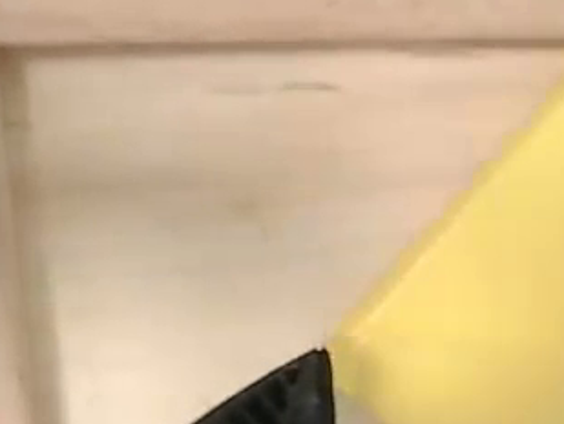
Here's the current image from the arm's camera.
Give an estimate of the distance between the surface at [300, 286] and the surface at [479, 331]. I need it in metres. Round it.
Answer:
0.03
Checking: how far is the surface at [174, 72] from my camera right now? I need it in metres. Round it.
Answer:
0.13
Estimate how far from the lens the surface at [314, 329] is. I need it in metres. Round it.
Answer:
0.14
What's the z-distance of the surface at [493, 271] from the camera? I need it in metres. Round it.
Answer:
0.14
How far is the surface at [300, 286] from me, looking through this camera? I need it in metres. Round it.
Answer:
0.14
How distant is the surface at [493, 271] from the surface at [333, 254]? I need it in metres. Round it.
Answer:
0.03
